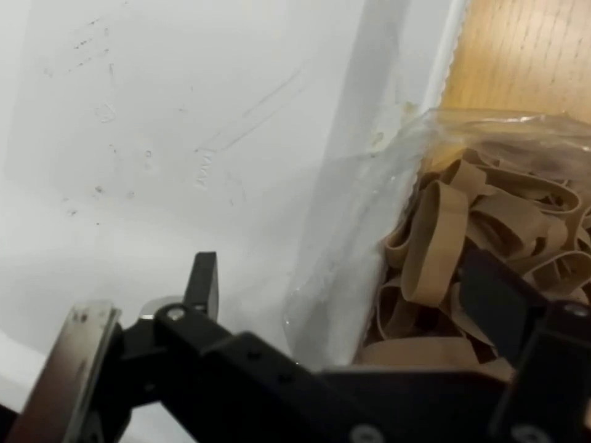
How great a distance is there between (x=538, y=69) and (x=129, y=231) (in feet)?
1.01

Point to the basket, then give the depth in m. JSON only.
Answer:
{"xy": [164, 154], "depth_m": 0.246}

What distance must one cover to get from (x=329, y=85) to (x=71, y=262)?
179 millimetres

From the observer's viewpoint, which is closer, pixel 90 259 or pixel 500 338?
pixel 500 338

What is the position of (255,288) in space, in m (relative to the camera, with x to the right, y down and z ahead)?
(-0.022, 0.036, 0.239)

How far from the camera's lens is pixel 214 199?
24.1cm

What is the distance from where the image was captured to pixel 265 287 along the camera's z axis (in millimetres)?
238

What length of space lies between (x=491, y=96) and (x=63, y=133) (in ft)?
0.98

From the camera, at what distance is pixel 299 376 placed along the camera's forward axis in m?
0.08

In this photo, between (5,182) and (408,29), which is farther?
(5,182)

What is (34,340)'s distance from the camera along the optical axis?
10.42 inches

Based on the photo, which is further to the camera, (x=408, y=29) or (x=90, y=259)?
(x=90, y=259)

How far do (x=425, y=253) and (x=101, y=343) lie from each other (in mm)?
133

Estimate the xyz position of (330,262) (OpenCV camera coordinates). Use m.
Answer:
(0.017, 0.020, 0.223)

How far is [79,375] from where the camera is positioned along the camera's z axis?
0.09 m

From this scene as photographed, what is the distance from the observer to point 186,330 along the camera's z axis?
10.4 cm

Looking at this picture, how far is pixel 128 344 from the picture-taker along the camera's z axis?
10.8cm

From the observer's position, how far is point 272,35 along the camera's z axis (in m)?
0.23
